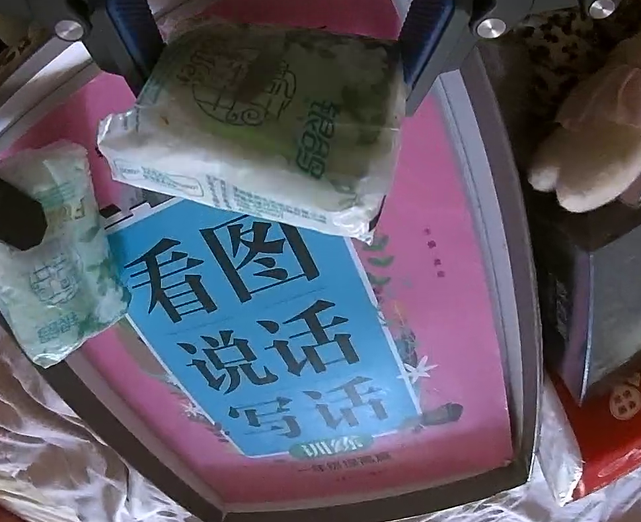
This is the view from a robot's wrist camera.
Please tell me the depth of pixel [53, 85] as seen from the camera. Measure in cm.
12.3 centimetres
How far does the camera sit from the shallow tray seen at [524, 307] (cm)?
14.4 centimetres
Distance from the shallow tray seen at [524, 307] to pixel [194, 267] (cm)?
13.5 centimetres
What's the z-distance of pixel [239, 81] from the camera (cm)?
8.4 centimetres
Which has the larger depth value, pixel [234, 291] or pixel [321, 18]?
Pixel [234, 291]
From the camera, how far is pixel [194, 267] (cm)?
16.6 centimetres
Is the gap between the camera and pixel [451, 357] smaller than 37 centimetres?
Yes
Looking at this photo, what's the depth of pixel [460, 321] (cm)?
17.5 centimetres
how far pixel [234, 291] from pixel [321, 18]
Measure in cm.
11.4 centimetres
